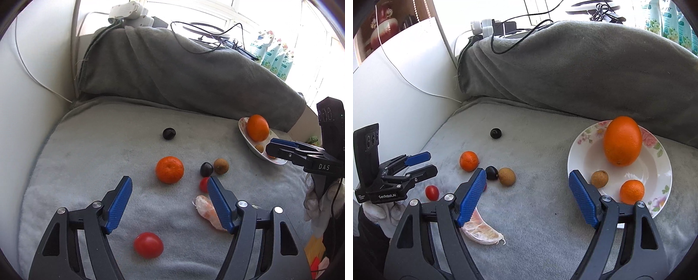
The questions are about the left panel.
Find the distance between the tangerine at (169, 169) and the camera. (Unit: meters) ~0.180 meters
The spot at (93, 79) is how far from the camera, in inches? ~10.0 inches
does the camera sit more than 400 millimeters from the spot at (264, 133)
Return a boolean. false
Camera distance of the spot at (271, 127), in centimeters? ~42.1 centimeters
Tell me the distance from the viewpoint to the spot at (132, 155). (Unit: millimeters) ~214 millimeters
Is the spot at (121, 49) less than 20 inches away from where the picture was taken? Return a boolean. true
